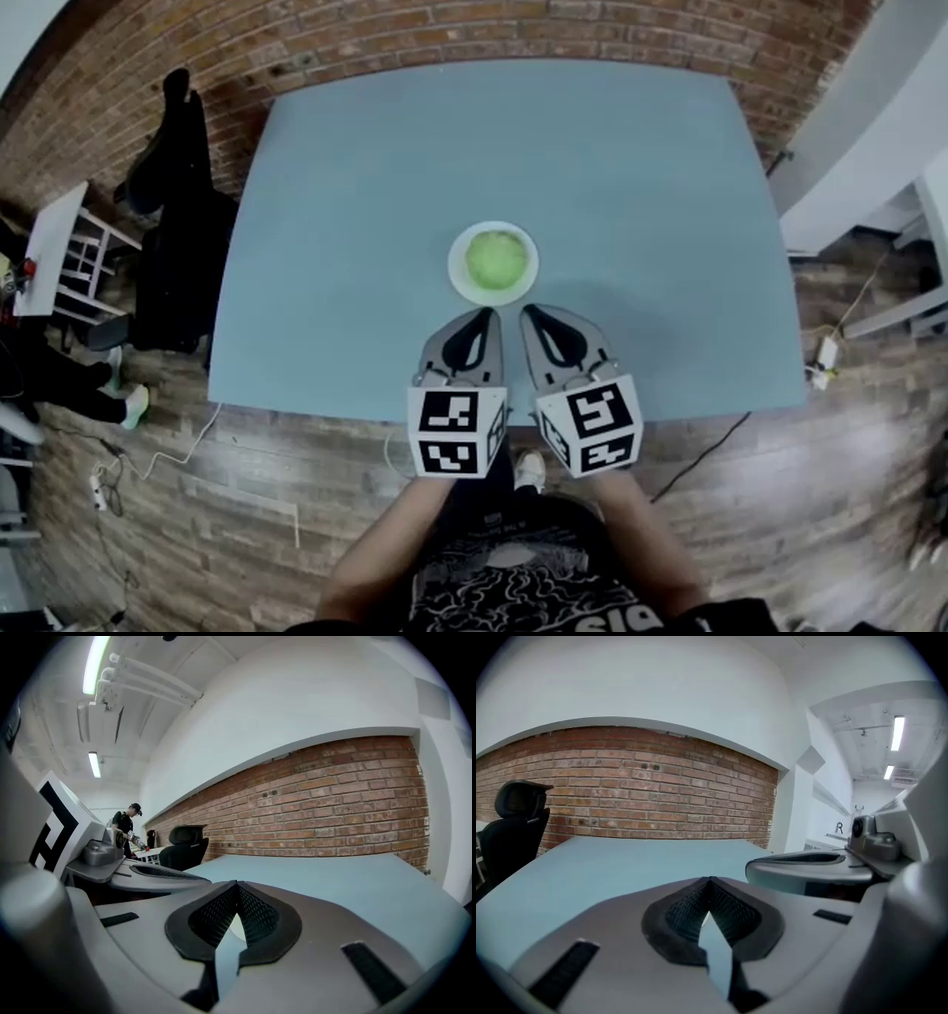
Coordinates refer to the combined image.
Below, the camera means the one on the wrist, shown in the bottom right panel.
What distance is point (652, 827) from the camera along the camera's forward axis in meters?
0.650

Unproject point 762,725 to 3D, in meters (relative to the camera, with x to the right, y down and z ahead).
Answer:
(0.382, -0.725, 0.666)

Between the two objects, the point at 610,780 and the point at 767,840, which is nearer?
the point at 610,780

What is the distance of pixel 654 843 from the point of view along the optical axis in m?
0.613

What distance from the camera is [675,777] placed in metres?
0.650

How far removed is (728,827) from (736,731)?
2.142 feet

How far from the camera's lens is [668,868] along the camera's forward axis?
0.406 meters

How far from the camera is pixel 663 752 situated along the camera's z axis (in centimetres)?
59.0

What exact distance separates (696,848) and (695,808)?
0.255 metres

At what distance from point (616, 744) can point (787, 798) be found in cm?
129.4

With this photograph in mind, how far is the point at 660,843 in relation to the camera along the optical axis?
619mm

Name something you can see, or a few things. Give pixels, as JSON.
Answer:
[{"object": "chair", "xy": [514, 827]}]

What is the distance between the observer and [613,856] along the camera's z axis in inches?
15.35

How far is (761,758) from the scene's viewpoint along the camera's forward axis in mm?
773

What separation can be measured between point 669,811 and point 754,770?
0.737 meters

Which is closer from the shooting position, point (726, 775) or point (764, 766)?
point (726, 775)

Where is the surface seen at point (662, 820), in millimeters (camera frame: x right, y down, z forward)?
(-296, -22, 668)

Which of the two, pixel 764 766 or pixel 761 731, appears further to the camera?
pixel 764 766
